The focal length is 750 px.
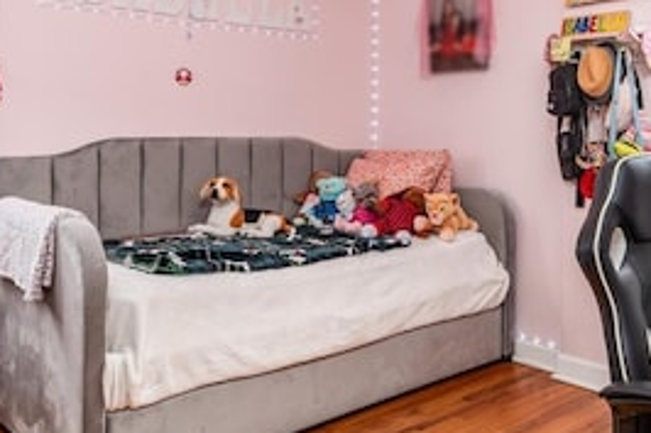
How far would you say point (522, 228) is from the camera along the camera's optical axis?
3694mm

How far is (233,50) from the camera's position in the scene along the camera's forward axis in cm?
381

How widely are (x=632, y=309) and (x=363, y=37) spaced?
308cm

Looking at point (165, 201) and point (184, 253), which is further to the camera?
point (165, 201)

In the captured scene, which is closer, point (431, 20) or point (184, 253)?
point (184, 253)

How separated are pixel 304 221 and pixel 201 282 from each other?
4.10 feet

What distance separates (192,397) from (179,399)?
0.14 feet

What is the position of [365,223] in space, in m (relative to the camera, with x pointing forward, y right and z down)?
(3.52, 0.20, 0.02)

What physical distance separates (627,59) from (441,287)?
1.27 metres

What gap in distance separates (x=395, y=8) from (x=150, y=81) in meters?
1.54

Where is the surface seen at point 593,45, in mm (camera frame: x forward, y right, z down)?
(3182, 1192, -762)

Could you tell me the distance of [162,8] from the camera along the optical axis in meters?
3.51

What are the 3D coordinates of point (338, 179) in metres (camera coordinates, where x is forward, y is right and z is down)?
(3.85, 0.08, -0.20)

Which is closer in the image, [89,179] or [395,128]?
[89,179]

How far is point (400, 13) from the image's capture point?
166 inches

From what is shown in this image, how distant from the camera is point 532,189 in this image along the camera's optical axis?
143 inches

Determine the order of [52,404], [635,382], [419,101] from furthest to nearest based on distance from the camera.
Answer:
[419,101], [52,404], [635,382]

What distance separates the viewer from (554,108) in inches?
130

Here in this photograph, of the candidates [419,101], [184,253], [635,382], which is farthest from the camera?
[419,101]

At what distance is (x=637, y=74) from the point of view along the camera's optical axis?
122 inches

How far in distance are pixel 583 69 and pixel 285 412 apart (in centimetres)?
188

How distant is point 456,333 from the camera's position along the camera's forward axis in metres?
3.41

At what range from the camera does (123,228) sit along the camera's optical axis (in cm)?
341
